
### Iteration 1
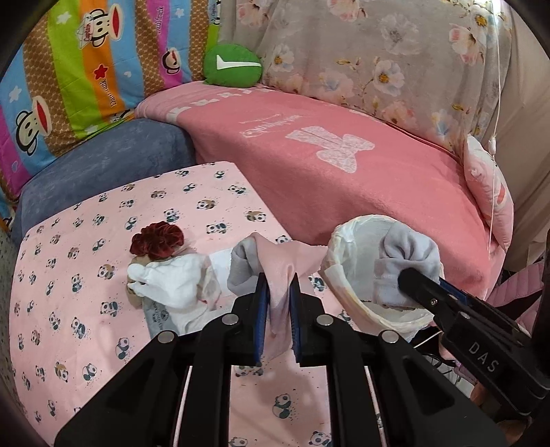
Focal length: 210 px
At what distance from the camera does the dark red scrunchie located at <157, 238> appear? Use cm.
24.7 cm
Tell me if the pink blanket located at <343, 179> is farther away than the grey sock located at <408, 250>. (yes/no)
yes
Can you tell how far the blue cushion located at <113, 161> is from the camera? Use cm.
49.2 cm

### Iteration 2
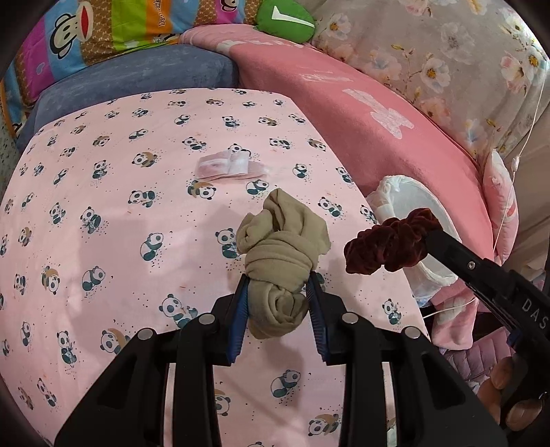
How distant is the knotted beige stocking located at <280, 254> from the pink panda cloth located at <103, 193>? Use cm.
23.8 cm
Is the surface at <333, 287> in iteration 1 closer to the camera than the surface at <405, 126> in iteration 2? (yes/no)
yes
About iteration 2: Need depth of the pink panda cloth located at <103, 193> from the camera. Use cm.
19.1 cm
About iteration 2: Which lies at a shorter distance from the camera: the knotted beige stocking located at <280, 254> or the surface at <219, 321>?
the surface at <219, 321>
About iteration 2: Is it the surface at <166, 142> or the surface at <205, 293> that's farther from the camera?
the surface at <166, 142>
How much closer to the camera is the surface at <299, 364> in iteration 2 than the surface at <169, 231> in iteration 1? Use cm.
9.3 cm
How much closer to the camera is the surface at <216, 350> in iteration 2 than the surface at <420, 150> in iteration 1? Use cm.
60.9 cm
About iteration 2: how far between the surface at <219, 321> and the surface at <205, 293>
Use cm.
11.4 cm
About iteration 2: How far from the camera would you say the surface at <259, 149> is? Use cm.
30.6 cm
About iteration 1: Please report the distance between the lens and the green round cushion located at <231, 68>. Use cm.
91.1 cm
